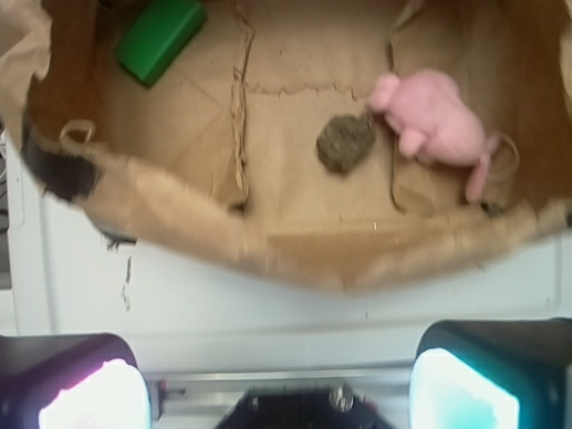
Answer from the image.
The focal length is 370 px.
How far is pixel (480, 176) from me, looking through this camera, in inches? Its depth is about 9.2 inches.
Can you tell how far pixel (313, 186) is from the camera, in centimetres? Looks like 26.0 centimetres.
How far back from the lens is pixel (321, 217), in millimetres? I'd say 260 millimetres.
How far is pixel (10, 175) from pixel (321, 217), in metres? Roughly 0.227 metres in a straight line.
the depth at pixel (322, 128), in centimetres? The camera is 26.1 centimetres from pixel (322, 128).
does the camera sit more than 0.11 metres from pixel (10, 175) yes
